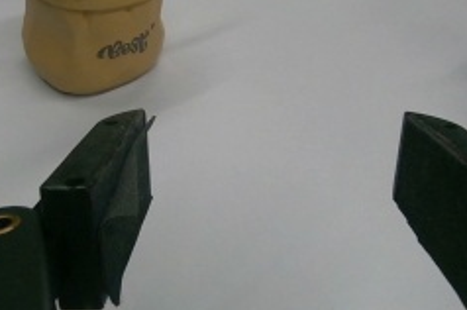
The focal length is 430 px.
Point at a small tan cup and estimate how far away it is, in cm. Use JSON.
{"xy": [95, 30], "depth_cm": 22.9}
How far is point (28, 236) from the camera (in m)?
0.065
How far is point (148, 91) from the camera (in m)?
0.273
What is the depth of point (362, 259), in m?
0.218
